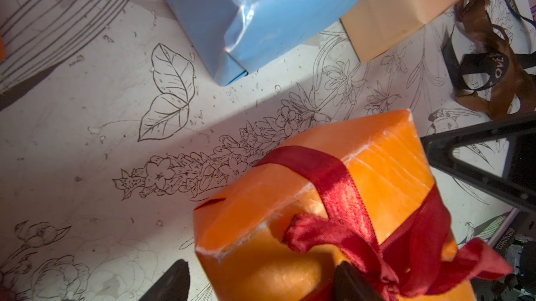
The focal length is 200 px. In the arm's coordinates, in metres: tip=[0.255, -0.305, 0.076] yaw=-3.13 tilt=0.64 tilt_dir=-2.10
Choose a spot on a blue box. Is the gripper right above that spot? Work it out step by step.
Blue box: pixel (243, 23)
Going straight down, the gripper lands at: (263, 272)
Offset right in the image ≈ -0.012 m
Offset up in the image ≈ 0.104 m
Image right, in the arm's axes = (cos(yaw), sin(yaw)) = (cos(-3.13), sin(-3.13)) = (-1.000, -0.012)
Image up, in the arm's axes = (-sin(yaw), cos(yaw)) = (0.012, -1.000)
Move = offset right × image right + offset up × image up = -0.012 × (-1.000, -0.012) + 0.104 × (0.012, -1.000) = (0.013, -0.104) m
New position = tip + move = (0.255, -0.305) + (0.013, -0.104) = (0.268, -0.409) m
Distance to move = √(0.013² + (-0.104)²) = 0.105 m
Lined up (within 0.02 m)? 0.105 ≥ 0.02, so no
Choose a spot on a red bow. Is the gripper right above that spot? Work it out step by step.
Red bow: pixel (389, 265)
Going straight down, the gripper lands at: (263, 272)
Offset right in the image ≈ 0.058 m
Offset up in the image ≈ 0.001 m
Image right, in the arm's axes = (cos(yaw), sin(yaw)) = (cos(-3.13), sin(-3.13)) = (-1.000, -0.012)
Image up, in the arm's axes = (-sin(yaw), cos(yaw)) = (0.012, -1.000)
Move = offset right × image right + offset up × image up = 0.058 × (-1.000, -0.012) + 0.001 × (0.012, -1.000) = (-0.058, -0.002) m
New position = tip + move = (0.255, -0.305) + (-0.058, -0.002) = (0.197, -0.307) m
Distance to move = √((-0.058)² + (-0.002)²) = 0.058 m
Lined up (within 0.02 m)? 0.058 ≥ 0.02, so no
